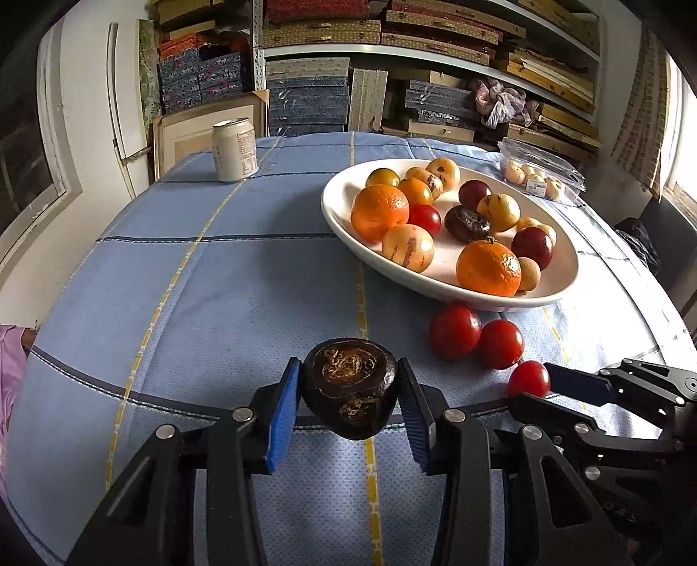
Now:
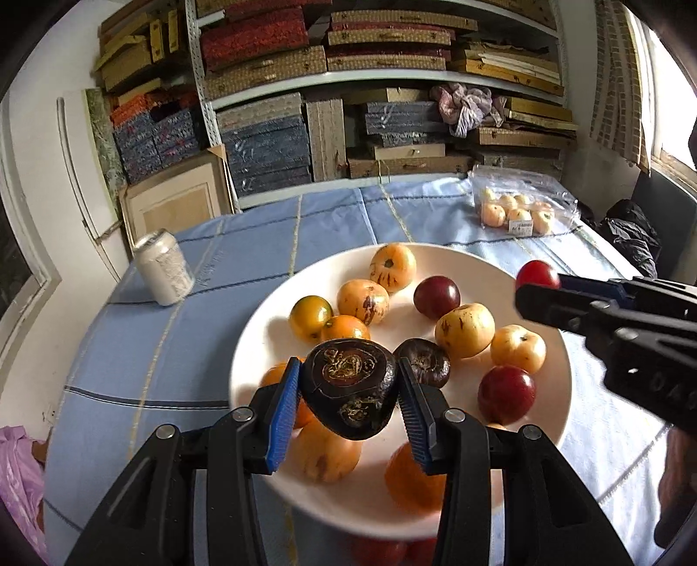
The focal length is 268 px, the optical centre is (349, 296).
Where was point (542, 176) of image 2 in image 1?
[560, 161]
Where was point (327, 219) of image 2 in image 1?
[378, 150]
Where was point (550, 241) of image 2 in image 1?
[559, 206]
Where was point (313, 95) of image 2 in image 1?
[361, 63]
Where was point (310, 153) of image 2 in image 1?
[348, 113]
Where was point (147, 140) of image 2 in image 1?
[191, 75]
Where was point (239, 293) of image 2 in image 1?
[305, 178]
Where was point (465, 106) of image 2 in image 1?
[499, 101]
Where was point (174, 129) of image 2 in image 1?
[220, 69]
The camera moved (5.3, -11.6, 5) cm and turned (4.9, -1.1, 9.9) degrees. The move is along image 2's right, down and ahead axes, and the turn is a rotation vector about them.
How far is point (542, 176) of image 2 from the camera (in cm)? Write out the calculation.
In image 1: (560, 161)
Lens distortion: too large to triangulate
Estimated depth ≈ 33.8 cm
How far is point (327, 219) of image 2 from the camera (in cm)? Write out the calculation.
In image 1: (378, 150)
Lens distortion: too large to triangulate
Estimated depth ≈ 41.8 cm
